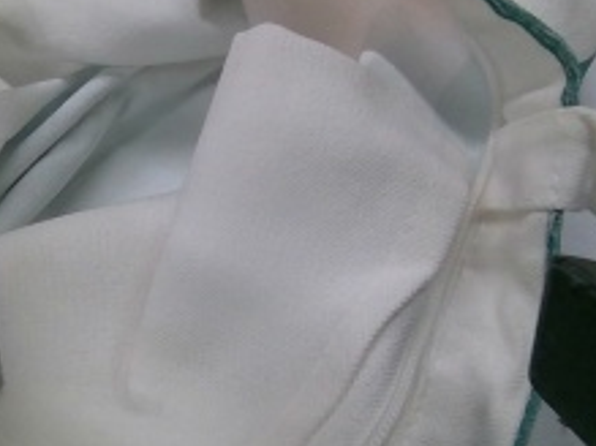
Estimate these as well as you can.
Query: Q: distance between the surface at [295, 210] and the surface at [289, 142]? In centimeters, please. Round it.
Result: Approximately 2 centimeters.
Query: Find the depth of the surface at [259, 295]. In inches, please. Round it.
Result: It's roughly 5 inches from the lens.
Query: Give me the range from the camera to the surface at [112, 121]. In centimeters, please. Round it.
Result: Around 22 centimeters.
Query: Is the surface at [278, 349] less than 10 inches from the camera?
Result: yes
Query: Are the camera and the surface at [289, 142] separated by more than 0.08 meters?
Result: yes
